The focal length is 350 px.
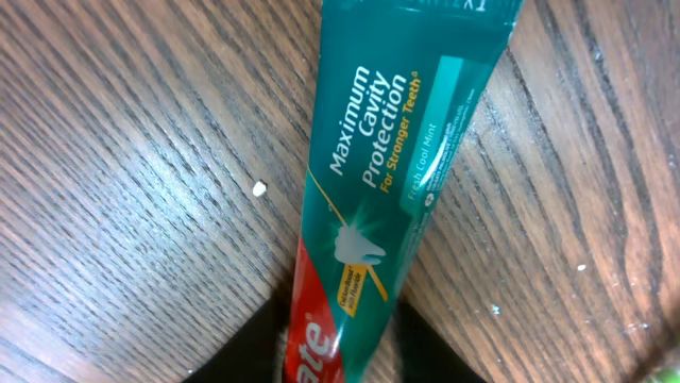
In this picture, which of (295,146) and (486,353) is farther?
(486,353)

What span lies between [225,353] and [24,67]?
76mm

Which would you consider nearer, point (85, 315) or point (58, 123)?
point (58, 123)

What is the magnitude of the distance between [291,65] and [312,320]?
0.184 feet

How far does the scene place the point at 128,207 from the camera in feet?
0.286

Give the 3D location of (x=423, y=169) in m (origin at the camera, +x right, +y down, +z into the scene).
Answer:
(0.015, -0.004, 0.062)

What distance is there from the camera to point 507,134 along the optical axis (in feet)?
0.256

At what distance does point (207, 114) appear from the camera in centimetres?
7.8

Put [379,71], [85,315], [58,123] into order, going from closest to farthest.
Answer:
1. [379,71]
2. [58,123]
3. [85,315]

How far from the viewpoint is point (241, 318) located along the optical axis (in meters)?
0.100

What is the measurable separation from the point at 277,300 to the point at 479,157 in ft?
0.205

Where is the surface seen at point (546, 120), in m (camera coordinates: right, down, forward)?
(0.046, -0.016, 0.077)

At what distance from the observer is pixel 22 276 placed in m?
0.096

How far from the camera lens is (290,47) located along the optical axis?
0.238 feet

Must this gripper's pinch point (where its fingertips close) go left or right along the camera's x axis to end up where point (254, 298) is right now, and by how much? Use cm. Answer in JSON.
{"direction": "left", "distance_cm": 2.4}

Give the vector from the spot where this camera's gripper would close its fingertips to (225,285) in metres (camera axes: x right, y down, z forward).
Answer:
(-0.031, -0.008, 0.001)

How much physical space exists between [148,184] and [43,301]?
5.4cm

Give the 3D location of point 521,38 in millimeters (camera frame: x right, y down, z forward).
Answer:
(37, -32, 71)

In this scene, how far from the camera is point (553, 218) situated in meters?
0.086

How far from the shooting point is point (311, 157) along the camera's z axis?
69 mm

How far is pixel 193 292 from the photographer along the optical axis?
0.318ft

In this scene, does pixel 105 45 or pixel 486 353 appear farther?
pixel 486 353

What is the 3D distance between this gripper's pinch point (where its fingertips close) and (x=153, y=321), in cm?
5.5

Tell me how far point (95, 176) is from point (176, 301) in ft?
0.132

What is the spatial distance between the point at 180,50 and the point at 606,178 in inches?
4.02

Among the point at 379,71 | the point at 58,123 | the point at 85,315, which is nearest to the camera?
the point at 379,71

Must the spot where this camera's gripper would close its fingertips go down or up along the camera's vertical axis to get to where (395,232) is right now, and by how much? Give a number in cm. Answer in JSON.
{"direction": "up", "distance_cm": 2.6}
